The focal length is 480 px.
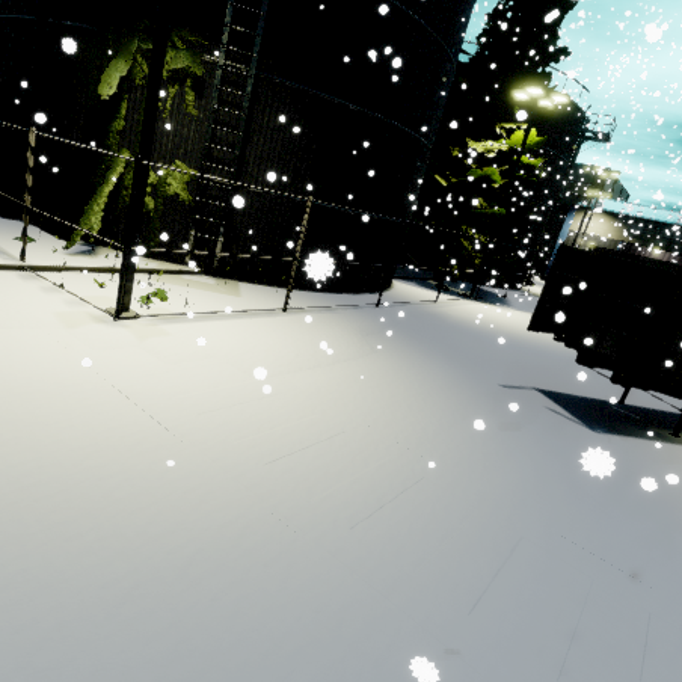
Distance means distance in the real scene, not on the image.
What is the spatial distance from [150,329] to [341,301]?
8.28 metres

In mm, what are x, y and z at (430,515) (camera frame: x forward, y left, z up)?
(6171, -1098, -2178)

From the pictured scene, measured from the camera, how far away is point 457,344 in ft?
50.3

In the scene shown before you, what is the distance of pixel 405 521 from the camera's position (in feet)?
19.3

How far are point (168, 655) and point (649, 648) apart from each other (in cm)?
463

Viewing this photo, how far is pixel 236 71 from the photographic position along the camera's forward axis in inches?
509

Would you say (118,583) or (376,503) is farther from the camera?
(376,503)

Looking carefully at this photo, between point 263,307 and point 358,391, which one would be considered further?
point 263,307

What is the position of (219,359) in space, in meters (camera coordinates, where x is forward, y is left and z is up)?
(9.06, 2.34, -0.36)

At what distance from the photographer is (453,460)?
304 inches

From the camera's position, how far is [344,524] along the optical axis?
5.52 meters

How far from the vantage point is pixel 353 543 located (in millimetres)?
5242

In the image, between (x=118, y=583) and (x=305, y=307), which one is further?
(x=305, y=307)

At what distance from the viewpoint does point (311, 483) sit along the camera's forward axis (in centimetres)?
609

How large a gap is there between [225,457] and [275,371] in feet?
10.5

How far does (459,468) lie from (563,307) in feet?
21.3

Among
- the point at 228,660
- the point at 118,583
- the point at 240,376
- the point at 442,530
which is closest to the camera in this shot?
the point at 228,660

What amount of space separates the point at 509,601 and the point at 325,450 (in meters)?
2.89

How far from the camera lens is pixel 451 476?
7256 mm

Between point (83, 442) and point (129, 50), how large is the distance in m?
11.6

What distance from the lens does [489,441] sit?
29.0ft

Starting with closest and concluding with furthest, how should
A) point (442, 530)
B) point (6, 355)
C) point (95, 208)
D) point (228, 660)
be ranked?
point (228, 660) → point (442, 530) → point (6, 355) → point (95, 208)

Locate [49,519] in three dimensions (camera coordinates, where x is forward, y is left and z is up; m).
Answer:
(4.34, 2.72, -1.66)
